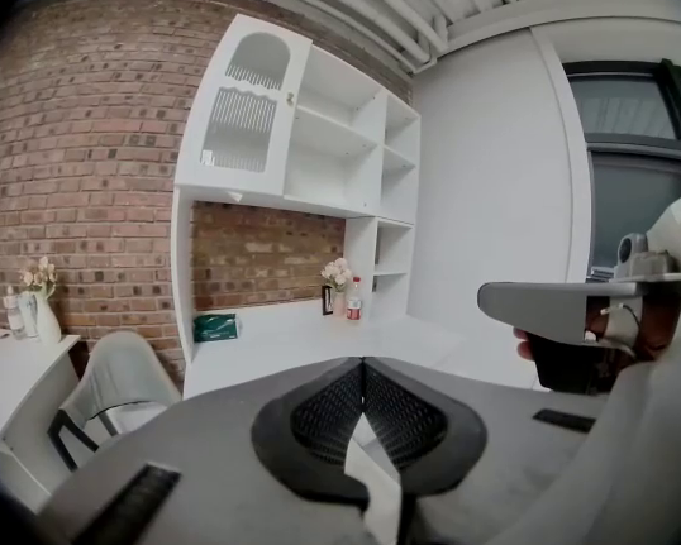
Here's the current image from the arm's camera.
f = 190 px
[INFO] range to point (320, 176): 0.867 m
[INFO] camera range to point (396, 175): 0.997 m
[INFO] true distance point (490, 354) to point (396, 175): 1.221 m
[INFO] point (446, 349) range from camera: 0.676 m
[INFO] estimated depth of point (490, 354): 0.895 m
